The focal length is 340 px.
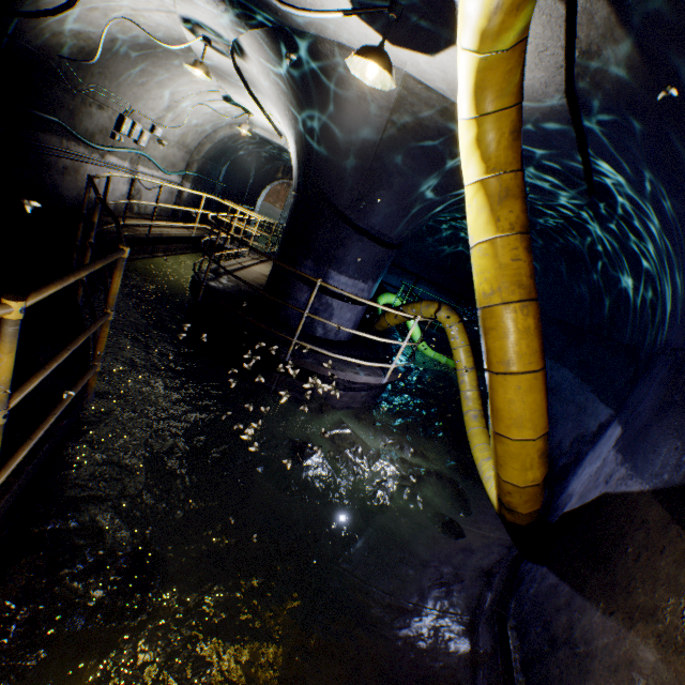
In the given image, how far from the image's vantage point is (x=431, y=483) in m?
5.16

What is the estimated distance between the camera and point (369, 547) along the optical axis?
3.67m

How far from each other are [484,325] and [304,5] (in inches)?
141

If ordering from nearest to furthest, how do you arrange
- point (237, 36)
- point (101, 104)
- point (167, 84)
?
1. point (237, 36)
2. point (101, 104)
3. point (167, 84)

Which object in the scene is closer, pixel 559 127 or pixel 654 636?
pixel 654 636

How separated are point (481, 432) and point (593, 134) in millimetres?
4868

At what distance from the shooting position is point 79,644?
2180mm

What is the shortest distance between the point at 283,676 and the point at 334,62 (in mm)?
6031

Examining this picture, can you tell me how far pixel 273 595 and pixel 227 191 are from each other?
17436 millimetres

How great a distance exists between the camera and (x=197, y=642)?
2439mm

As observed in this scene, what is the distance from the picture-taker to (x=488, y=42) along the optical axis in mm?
2014

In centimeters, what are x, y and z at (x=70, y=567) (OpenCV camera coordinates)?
(-189, 156, 238)

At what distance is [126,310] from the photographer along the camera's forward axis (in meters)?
6.48

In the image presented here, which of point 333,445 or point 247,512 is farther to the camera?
point 333,445

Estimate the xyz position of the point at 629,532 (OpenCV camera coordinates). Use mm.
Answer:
(1772, 1171, 2111)

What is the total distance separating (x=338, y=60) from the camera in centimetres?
413

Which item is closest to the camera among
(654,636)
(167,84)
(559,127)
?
(654,636)

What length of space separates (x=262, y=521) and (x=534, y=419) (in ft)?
9.18

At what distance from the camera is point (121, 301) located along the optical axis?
22.1ft

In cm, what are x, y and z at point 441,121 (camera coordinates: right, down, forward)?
(126, -280, 434)

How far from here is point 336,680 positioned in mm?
2459

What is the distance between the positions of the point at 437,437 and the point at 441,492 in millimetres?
1684
